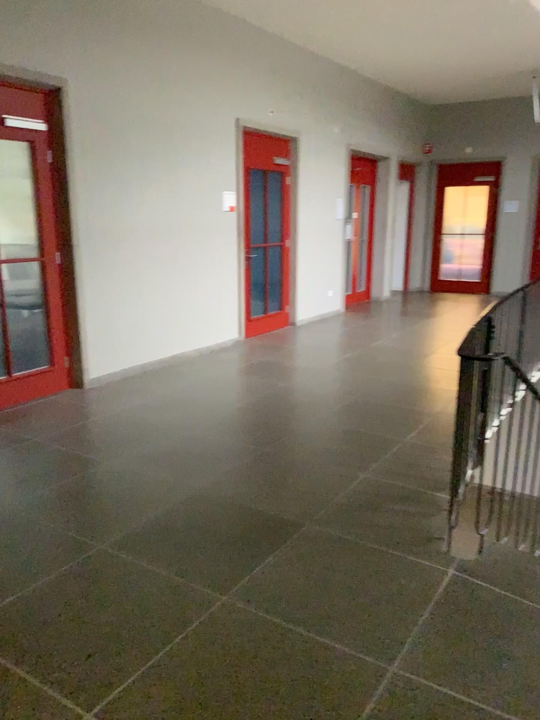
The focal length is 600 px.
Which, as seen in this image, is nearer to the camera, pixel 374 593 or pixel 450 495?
pixel 374 593

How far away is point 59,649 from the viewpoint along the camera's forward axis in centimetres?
203

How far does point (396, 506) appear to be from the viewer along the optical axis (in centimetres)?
308

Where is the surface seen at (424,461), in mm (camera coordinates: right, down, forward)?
(950, 665, 3641)

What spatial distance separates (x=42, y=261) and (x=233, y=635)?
351 centimetres

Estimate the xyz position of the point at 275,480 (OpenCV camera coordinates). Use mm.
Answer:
(38, 727, 3369)

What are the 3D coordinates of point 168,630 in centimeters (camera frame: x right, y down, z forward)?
(-36, 99, 213)

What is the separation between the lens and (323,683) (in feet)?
6.24

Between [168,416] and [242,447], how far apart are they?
2.65 ft

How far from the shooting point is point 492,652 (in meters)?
2.04

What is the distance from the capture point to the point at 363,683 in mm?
1897

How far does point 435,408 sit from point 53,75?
387cm

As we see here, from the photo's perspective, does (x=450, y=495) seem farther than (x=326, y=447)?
No

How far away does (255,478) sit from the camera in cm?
340

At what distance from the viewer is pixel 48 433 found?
4.05m

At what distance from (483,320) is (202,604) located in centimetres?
197

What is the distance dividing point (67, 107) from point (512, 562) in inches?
174

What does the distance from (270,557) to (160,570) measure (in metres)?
0.47

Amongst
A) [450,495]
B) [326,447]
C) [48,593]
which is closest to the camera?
[48,593]

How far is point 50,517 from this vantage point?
2922 millimetres

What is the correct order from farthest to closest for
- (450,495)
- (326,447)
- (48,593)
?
(326,447), (450,495), (48,593)

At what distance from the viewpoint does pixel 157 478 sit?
133 inches
